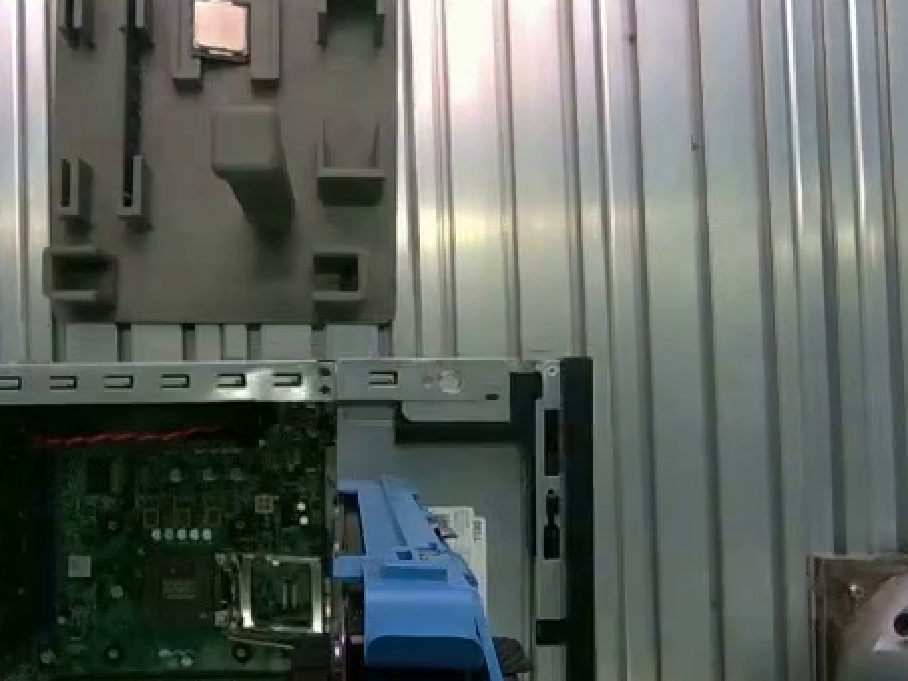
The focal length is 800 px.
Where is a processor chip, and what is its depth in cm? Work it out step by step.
Location: (219, 27)
Edges: (193, 30), (248, 30)
Apparent size = 248 - 193 = 55 px
True size ≈ 3.2 cm
Distance from the camera = focal length * true size / apparent size = 800 * 3.2 / 55 = 46.5 cm
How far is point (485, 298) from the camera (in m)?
0.491
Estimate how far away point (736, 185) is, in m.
0.495
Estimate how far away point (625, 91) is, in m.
0.496
